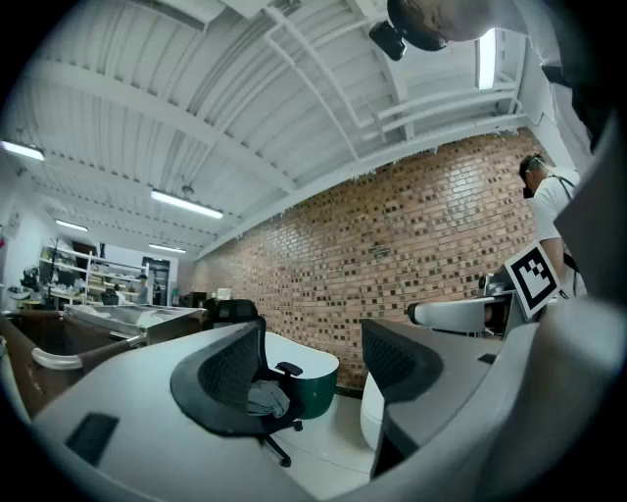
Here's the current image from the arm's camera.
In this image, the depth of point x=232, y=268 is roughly 3.1 m.
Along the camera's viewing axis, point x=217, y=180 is 2.1 m out.
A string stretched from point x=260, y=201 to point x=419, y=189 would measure 2.7 m.
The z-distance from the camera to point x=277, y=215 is 2.4 m.
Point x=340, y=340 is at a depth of 1.4 m.
